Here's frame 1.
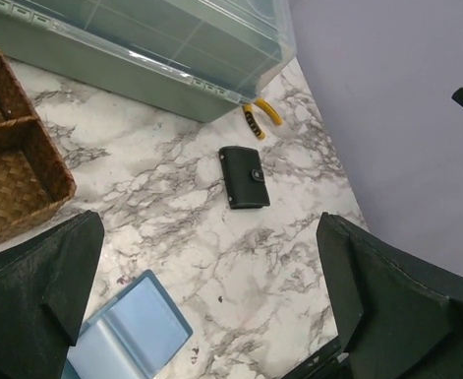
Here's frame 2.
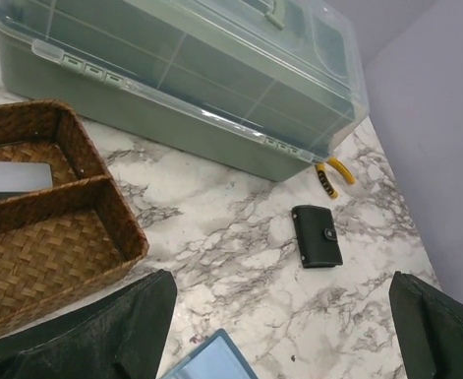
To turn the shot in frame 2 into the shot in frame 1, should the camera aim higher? No.
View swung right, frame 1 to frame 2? No.
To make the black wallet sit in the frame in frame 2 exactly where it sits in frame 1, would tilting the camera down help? Yes.
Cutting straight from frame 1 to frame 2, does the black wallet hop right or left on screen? Right.
